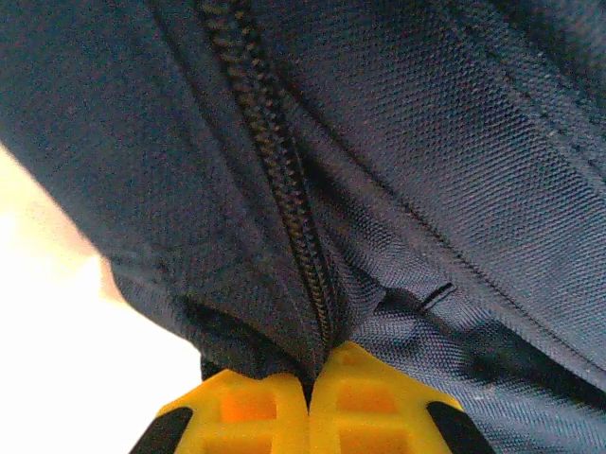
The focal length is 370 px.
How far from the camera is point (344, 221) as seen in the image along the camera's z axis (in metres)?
0.083

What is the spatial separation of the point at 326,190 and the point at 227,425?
0.157 ft

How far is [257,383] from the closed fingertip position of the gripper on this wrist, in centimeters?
2.5

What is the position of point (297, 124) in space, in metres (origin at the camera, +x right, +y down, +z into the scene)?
(-0.001, -0.020, 0.073)

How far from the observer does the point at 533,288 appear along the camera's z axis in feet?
0.277

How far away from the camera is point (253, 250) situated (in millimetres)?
69

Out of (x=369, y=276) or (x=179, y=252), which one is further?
(x=369, y=276)

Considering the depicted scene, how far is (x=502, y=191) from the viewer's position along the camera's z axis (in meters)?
0.075

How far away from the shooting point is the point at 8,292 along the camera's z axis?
0.086 m

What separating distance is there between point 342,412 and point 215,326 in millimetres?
29

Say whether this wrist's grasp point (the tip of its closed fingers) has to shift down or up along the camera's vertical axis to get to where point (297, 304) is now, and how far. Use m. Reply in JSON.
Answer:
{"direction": "up", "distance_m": 0.020}

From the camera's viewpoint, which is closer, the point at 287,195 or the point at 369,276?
the point at 287,195

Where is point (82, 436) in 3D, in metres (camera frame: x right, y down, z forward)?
(-0.063, 0.060, 0.105)

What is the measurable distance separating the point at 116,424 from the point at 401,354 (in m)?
0.084

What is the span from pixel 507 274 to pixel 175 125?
0.247 ft

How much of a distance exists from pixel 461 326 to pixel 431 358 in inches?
0.49

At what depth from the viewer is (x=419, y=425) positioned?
5.7cm

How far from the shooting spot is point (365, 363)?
0.079m

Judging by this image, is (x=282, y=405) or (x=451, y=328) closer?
(x=282, y=405)

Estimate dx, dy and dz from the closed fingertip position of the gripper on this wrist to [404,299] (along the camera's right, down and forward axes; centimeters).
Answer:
(2.6, -1.5, 0.8)

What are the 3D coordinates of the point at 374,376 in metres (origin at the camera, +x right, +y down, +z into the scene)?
(0.014, 0.029, 0.073)

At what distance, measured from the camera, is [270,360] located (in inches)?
2.97

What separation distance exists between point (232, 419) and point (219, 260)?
0.029 metres

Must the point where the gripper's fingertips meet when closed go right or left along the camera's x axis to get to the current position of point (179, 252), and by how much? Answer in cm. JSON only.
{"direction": "left", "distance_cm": 2.4}

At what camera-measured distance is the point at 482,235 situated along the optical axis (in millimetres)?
79
